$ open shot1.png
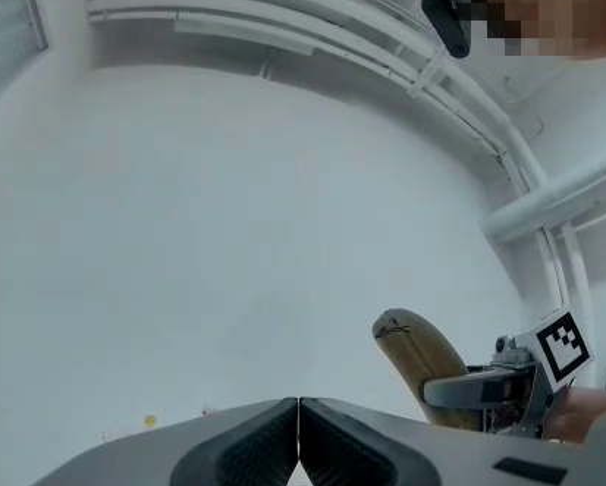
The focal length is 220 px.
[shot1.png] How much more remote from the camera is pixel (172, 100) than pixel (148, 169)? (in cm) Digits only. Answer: 20.9
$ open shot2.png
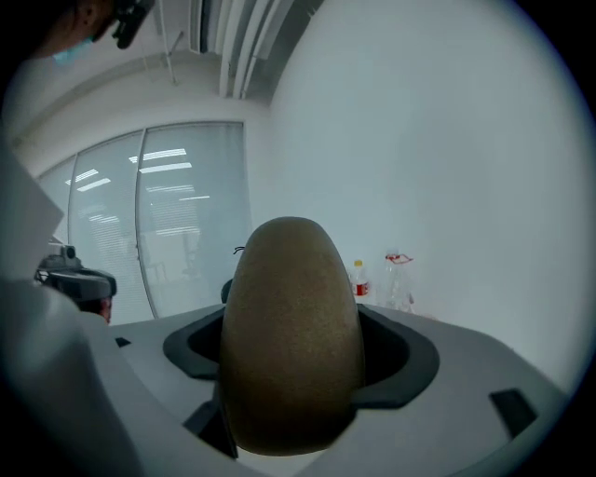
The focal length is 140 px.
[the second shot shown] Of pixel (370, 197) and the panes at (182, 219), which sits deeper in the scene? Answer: panes at (182, 219)
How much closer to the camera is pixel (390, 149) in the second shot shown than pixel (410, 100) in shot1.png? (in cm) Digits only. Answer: 158.9
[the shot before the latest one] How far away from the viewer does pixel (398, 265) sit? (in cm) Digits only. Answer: 93.5
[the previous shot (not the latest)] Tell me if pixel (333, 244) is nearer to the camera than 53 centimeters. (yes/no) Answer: No
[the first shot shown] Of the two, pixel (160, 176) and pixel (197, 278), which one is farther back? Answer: pixel (160, 176)
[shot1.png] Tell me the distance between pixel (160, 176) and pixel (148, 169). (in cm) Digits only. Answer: 6.6
